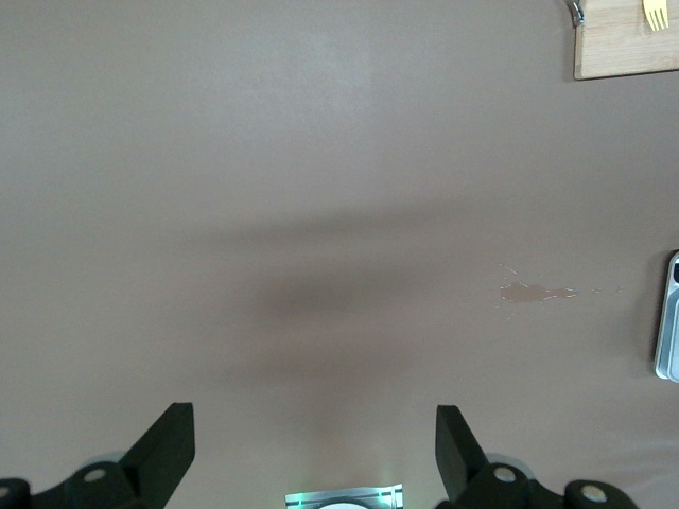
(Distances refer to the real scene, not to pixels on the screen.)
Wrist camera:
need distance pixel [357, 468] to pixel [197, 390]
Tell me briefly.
That's roughly 28.3 cm.
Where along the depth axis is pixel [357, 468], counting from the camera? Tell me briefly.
The depth is 66.2 cm.
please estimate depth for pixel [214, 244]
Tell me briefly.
54.8 cm.
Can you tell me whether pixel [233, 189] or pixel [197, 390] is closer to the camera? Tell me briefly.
Pixel [233, 189] is the nearer one.
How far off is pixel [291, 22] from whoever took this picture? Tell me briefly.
I'd say 47.6 cm.
